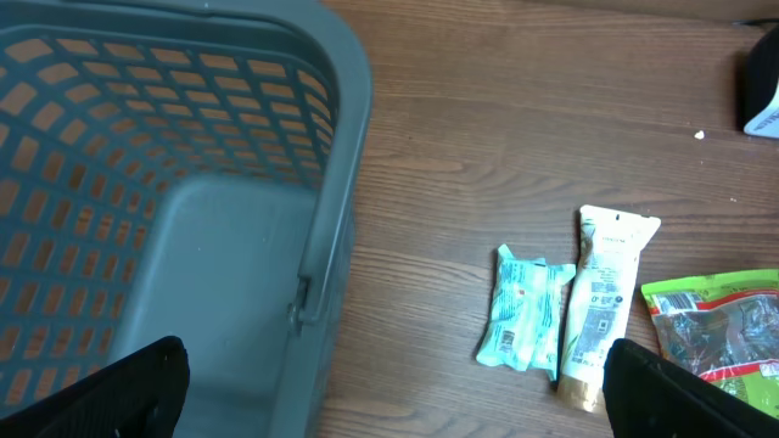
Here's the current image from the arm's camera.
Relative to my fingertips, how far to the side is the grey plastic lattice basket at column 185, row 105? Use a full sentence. The side offset from the fingertips to the grey plastic lattice basket at column 185, row 105 works out to 16.8 cm left.
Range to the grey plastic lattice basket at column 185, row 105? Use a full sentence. Looking through the camera, the grey plastic lattice basket at column 185, row 105 is about 32.0 cm away.
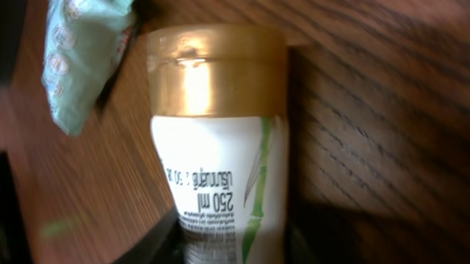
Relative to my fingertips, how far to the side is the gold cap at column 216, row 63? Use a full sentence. The side offset from the fingertips to the gold cap at column 216, row 63 works out to 0.4 cm left.
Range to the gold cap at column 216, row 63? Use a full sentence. Looking through the camera, the gold cap at column 216, row 63 is about 6.5 cm away.
